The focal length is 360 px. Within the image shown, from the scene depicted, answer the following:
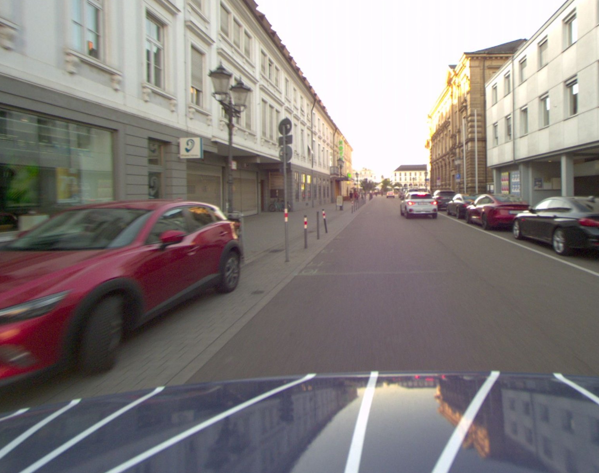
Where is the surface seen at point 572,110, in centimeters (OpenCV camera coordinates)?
(1484, -674, 1621)

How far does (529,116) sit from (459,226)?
487 inches

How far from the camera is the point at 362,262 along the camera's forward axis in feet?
27.7

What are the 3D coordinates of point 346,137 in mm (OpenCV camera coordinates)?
(8724, -18007, 63250)

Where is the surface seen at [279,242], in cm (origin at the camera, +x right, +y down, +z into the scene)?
(-57, 18, 1291)

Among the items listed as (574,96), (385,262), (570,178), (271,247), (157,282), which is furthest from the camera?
(570,178)

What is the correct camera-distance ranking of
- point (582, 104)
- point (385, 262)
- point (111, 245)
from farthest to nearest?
point (582, 104)
point (385, 262)
point (111, 245)

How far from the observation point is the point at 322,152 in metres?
41.7

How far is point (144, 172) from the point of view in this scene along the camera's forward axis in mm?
11682

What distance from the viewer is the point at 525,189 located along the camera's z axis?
924 inches

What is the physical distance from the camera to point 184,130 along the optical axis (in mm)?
13432

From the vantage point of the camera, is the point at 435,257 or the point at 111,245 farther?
the point at 435,257

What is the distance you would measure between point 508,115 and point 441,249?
867 inches

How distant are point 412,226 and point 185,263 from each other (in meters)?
12.7

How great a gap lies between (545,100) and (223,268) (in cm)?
2273

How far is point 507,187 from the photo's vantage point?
27.6 meters

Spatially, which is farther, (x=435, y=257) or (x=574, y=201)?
(x=574, y=201)

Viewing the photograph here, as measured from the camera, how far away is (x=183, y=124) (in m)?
13.5

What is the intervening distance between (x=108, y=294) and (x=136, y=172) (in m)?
8.42

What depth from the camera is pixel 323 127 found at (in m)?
42.1

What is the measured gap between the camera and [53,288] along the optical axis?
11.9 feet

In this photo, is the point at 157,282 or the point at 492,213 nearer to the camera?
the point at 157,282

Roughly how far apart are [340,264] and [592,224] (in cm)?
555
